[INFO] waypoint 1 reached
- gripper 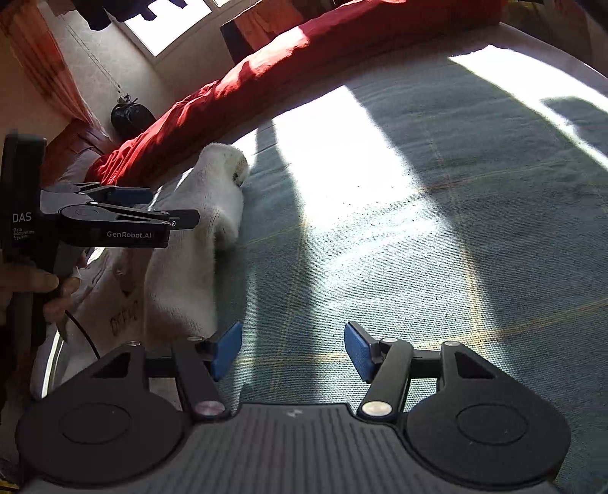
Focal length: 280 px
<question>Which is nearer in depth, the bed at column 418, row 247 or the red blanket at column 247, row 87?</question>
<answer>The bed</answer>
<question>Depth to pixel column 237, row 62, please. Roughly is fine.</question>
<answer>~148 cm</answer>
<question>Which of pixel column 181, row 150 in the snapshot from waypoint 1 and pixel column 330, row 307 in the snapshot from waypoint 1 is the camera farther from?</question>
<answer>Pixel column 181, row 150 in the snapshot from waypoint 1</answer>
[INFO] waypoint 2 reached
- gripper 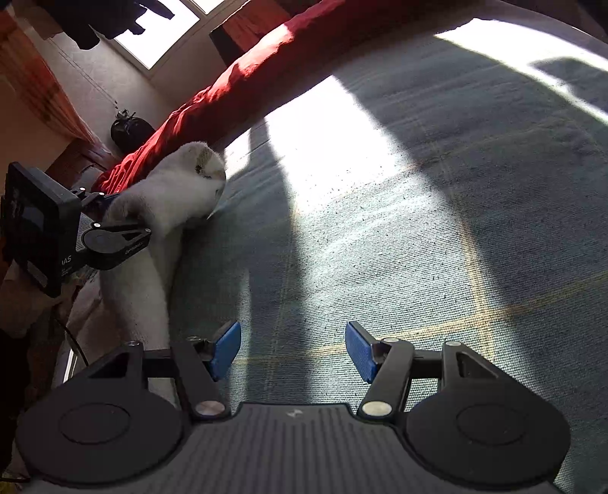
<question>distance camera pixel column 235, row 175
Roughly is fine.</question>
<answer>~50 cm</answer>
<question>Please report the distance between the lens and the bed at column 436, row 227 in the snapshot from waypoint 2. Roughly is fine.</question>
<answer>~19 cm</answer>
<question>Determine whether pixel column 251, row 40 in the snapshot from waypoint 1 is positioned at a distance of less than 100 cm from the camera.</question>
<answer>No</answer>
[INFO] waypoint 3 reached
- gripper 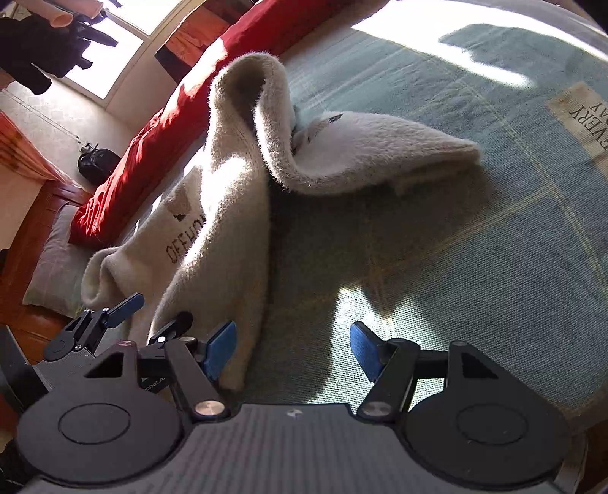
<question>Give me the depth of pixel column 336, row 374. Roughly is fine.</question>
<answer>~20 cm</answer>
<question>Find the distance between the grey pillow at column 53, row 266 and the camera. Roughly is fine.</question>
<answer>~102 cm</answer>
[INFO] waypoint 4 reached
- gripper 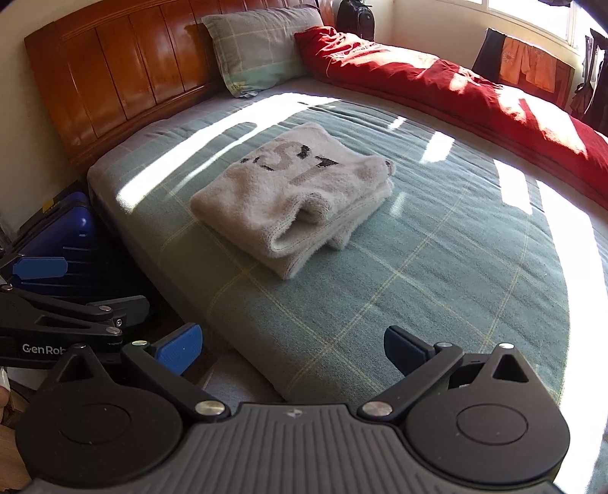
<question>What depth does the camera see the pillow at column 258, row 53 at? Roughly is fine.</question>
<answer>~86 cm</answer>
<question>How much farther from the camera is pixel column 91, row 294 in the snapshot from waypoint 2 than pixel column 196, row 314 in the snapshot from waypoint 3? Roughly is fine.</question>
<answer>21 cm</answer>
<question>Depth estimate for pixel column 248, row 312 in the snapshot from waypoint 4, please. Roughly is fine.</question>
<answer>~35 cm</answer>
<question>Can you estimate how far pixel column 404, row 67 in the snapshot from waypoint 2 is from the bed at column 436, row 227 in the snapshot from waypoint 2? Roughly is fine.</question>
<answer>~34 cm</answer>
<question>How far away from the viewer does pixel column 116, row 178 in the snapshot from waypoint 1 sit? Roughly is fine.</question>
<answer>~101 cm</answer>
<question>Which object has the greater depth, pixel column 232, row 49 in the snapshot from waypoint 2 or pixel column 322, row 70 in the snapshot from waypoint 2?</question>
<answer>Pixel column 232, row 49 in the snapshot from waypoint 2</answer>
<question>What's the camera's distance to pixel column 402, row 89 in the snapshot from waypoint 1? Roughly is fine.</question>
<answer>~39 cm</answer>
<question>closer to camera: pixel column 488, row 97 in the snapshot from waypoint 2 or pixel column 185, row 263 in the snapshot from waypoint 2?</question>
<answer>Pixel column 488, row 97 in the snapshot from waypoint 2</answer>
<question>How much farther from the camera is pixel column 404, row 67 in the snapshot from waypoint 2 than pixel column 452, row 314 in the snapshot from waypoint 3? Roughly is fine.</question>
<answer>19 cm</answer>
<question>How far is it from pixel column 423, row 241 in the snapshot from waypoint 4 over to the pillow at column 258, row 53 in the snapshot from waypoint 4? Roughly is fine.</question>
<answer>~95 cm</answer>
